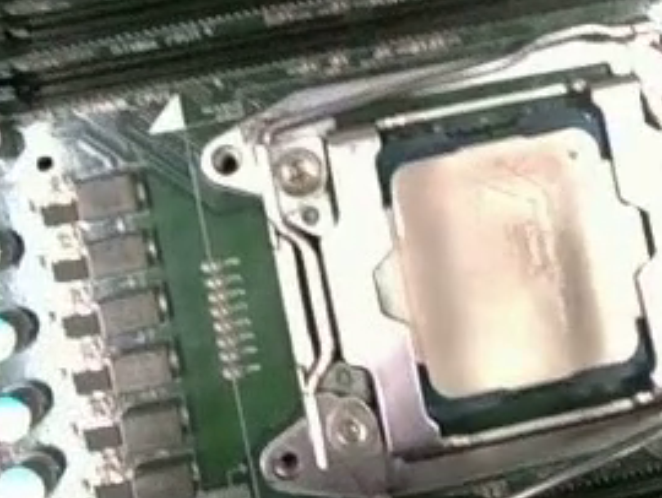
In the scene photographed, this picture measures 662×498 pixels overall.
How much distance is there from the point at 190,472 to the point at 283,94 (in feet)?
0.23

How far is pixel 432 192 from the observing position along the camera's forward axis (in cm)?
17.2

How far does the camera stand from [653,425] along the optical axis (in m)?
0.18

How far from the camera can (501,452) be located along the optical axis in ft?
0.59

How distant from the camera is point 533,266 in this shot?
6.79 inches

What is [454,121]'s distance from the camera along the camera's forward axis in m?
0.17

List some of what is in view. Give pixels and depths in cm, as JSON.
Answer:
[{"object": "single cpu cover", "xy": [339, 302], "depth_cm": 17.4}]

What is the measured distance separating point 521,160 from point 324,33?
42 millimetres

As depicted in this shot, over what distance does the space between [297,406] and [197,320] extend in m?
0.02

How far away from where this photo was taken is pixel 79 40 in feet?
0.57

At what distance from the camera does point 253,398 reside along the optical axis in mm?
180

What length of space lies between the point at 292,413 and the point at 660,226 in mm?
75

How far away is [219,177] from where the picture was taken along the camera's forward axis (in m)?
0.18

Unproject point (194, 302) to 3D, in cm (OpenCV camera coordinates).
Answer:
(-2.4, 0.9, 17.9)

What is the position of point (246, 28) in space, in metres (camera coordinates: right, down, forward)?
(-0.015, -0.040, 0.176)
